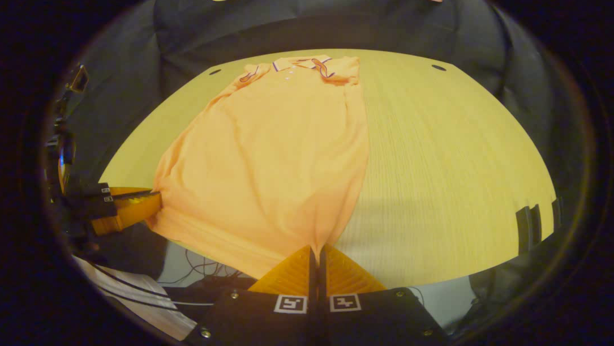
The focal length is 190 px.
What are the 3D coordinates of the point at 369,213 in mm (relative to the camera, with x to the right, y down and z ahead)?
(56, 42, 152)

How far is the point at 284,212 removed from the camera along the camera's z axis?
0.534 feet

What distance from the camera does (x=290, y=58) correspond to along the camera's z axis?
0.452 meters

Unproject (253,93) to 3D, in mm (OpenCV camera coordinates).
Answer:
(-110, -179, 322)

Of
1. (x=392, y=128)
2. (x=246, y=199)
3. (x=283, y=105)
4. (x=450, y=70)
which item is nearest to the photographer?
(x=246, y=199)

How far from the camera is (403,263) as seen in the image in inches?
4.66

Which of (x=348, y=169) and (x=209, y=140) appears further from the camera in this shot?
(x=209, y=140)

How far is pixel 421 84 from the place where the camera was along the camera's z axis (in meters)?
0.296

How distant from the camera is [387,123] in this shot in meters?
0.224

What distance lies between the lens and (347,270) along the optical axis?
9.7cm

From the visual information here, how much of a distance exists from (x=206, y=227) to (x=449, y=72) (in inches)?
29.28

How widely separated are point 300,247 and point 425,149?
18.9 cm

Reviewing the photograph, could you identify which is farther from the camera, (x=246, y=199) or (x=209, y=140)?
(x=209, y=140)

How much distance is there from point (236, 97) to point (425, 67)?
0.550 metres

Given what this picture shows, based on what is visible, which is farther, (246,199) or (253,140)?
(253,140)

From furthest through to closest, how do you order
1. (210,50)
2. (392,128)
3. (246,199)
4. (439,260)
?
(210,50) → (392,128) → (246,199) → (439,260)

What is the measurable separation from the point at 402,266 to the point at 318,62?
0.458 m

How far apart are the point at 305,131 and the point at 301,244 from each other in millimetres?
155

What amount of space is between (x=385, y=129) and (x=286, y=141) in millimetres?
129

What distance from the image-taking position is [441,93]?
270 millimetres

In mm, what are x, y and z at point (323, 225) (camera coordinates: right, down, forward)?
(14, 51, 151)

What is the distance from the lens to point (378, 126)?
0.221 metres

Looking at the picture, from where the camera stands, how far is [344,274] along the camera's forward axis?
0.304 ft
